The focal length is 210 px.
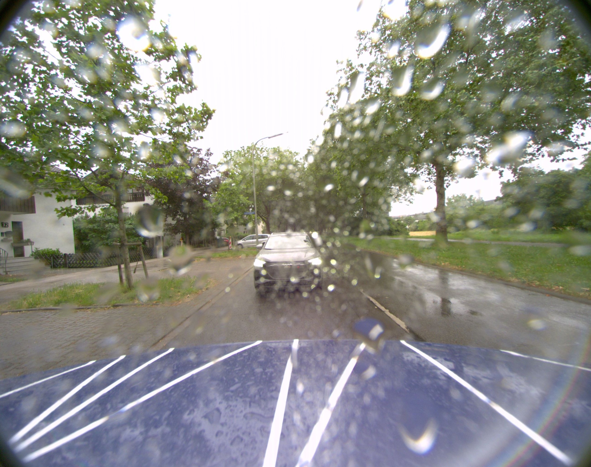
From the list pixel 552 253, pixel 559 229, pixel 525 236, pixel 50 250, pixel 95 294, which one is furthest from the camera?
pixel 559 229

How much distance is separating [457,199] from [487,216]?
3159 cm

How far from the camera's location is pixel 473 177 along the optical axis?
14.6m

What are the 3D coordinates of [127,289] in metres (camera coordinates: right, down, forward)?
(-4.57, 1.44, 5.60)

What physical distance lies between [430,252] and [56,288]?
16.4 m

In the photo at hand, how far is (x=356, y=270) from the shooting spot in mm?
8889

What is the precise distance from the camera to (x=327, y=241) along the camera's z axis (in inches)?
1416

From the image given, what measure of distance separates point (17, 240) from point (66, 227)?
8.85 ft

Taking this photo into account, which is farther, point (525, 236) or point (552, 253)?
point (525, 236)

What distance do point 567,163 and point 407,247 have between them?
7892mm

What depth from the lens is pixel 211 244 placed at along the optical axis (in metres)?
27.1

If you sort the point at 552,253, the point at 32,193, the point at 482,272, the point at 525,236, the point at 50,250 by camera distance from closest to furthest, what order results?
the point at 32,193 < the point at 482,272 < the point at 552,253 < the point at 50,250 < the point at 525,236

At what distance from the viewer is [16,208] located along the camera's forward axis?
11155mm

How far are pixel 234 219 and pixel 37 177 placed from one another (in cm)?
1113

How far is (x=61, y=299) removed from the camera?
5.67 m

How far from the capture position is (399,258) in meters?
11.3

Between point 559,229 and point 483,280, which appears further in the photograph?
point 559,229

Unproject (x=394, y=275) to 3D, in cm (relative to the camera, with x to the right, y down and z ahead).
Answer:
(360, 146, 763)

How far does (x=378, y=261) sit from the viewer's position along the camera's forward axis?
37.2 ft

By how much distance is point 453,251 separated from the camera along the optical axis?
1099 centimetres

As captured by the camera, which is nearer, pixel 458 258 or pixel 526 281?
pixel 526 281

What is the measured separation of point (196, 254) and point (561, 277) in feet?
71.6

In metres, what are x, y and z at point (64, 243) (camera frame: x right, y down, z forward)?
(-16.27, 0.52, 14.55)
